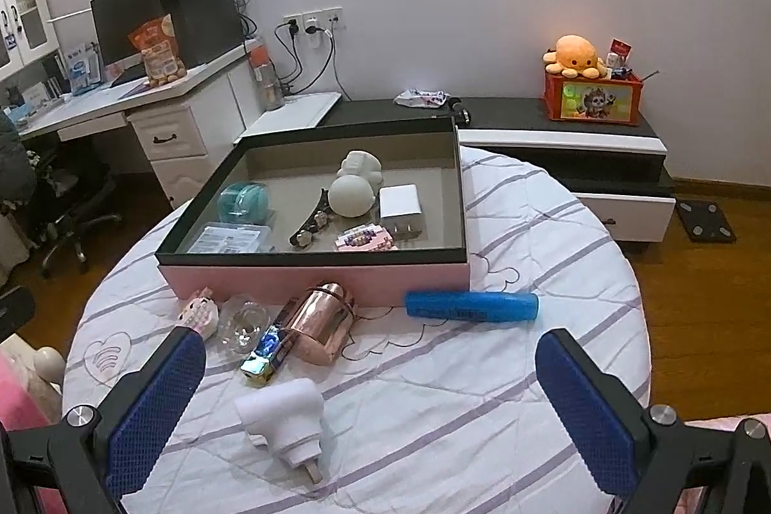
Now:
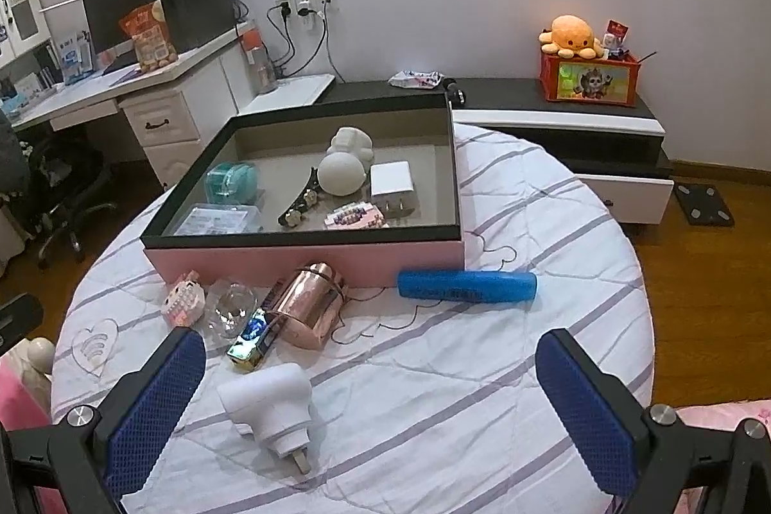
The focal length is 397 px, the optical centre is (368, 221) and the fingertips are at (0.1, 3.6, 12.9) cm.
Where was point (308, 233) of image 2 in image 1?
[319, 254]
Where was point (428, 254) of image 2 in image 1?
[435, 276]
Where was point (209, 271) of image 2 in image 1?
[222, 288]
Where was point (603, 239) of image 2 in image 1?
[603, 260]
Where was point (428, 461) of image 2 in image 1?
[434, 470]
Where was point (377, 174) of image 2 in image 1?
[386, 197]
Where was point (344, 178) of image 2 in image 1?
[354, 200]
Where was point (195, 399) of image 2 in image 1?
[206, 408]
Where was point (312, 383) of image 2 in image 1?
[324, 397]
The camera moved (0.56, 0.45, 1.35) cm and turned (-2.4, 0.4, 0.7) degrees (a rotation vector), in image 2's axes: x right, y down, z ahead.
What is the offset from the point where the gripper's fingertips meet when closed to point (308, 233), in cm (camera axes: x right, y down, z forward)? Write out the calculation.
Same point in image 1: (319, 254)
Lens distortion: too large to triangulate
Depth ≈ 28.7 cm
Right of the camera = (x - centre x) · depth / focal length = (308 - 368) · 28.7 / 397 = -4.3 cm
Down from the camera = (y - centre y) · depth / focal length = (233 - 221) · 28.7 / 397 = 0.9 cm
From the fingertips = (right, down, depth) - fingertips = (-4.3, 0.9, 28.7) - (0.1, 3.6, 12.9) = (-4.4, -2.7, 15.8) cm
Between the fingers? no
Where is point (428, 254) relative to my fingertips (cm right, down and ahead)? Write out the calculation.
Same point in image 1: (435, 276)
Lens distortion: small
Without the rotation = (435, 276) rotated by (2.4, -0.4, -0.7) degrees = (432, 258)
Disparity in x = 432 - 428 = 4 px, too small to triangulate
Depth ≈ 28.0 cm
Right of the camera = (x - centre x) · depth / focal length = (428 - 368) · 28.0 / 397 = 4.2 cm
Down from the camera = (y - centre y) · depth / focal length = (254 - 221) · 28.0 / 397 = 2.3 cm
From the fingertips = (right, down, depth) - fingertips = (4.2, 2.3, 28.0) - (0.1, 3.6, 12.9) = (4.1, -1.3, 15.1) cm
Between the fingers? no
